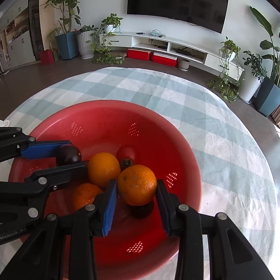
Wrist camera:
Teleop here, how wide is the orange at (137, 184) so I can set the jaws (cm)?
Approx. 3.4cm.

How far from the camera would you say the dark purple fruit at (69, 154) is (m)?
Approx. 0.115m.

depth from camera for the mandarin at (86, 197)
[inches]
Approx. 4.5in.

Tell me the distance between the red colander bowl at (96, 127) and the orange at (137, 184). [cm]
Approx. 10.8cm.

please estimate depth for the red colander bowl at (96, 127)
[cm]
Approx. 17.6cm.

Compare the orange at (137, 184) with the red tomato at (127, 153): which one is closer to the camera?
The orange.

